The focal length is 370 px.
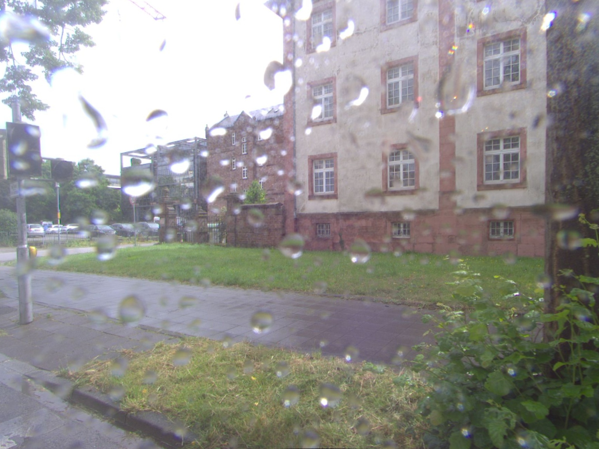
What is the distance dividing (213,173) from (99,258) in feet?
177

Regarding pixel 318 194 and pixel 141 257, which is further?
pixel 318 194

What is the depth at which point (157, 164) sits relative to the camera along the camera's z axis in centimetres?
7841

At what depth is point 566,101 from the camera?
1.84 meters

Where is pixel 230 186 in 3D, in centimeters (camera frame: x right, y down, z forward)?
(-1195, -625, 6456)

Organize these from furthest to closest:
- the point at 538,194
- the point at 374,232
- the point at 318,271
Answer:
the point at 374,232 → the point at 538,194 → the point at 318,271

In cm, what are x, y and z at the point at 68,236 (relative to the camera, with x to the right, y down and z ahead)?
(-1743, 89, 2887)

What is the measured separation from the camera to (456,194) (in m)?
13.6

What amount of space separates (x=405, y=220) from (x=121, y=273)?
33.7 ft

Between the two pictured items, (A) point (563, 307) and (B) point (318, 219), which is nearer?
(A) point (563, 307)

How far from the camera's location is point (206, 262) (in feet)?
39.0

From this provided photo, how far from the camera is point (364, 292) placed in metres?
6.65

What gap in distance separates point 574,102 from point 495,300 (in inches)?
171

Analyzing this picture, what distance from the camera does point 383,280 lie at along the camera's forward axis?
7695 mm

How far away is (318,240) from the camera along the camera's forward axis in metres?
17.2

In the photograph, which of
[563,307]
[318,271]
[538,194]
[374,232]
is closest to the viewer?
[563,307]

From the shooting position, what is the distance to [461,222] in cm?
1350

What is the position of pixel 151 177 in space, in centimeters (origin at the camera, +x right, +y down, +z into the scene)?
(-3057, -929, 7836)

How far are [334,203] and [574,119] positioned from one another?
14940 millimetres

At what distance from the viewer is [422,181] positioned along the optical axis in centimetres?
1442

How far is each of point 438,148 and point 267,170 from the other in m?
46.8

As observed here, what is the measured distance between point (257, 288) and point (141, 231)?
28990 millimetres
